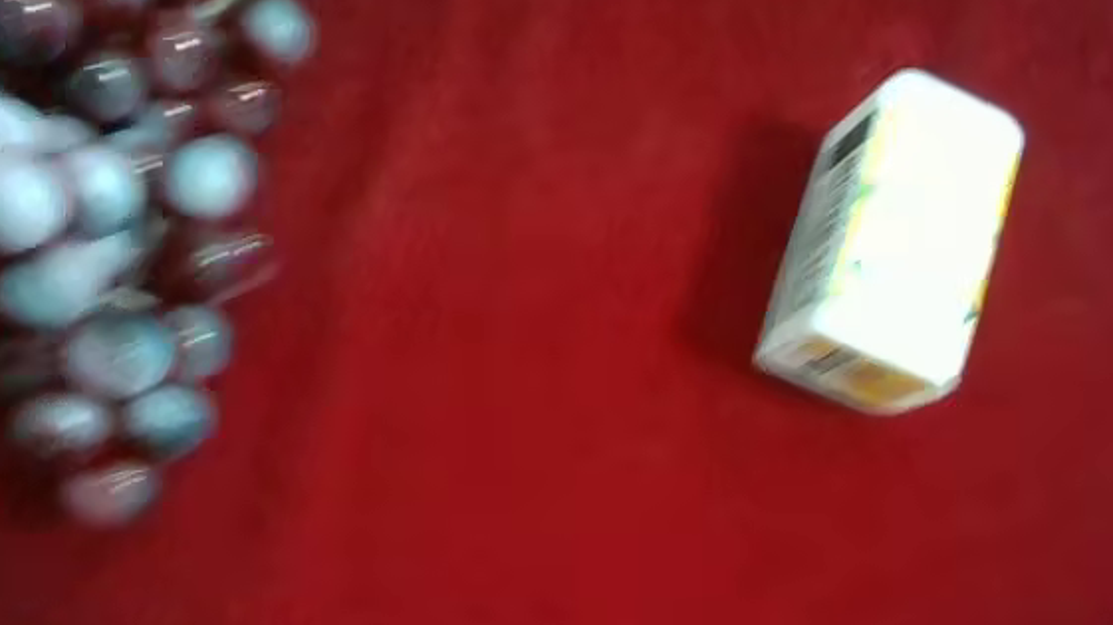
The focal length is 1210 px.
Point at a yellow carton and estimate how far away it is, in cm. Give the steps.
Location: (903, 209)
Edge pixels: (846, 402), (945, 84)
Apparent size = sqrt((945 - 846)^2 + (402 - 84)^2) = 333 px
Real size: about 8.8 cm
Depth = focal length * real size / apparent size = 1210 * 8.8 / 333 = 32.0 cm
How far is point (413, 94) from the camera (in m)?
0.33
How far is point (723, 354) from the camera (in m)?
0.34
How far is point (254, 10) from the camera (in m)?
0.29
